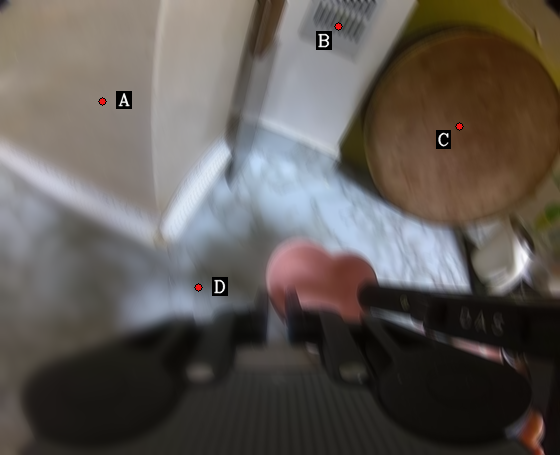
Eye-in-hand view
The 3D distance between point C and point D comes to 0.39 m.
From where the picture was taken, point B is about 0.24 m away.
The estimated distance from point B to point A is 0.28 m.
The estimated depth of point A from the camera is 0.13 m.
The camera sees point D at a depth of 0.26 m.
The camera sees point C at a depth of 0.28 m.
